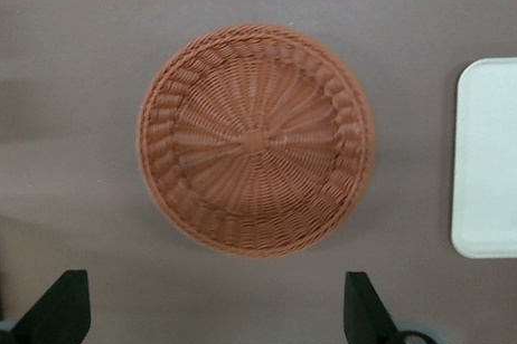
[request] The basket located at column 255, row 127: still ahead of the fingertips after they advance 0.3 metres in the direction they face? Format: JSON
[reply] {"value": true}
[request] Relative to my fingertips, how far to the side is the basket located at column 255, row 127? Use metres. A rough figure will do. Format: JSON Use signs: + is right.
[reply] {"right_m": 0.02}
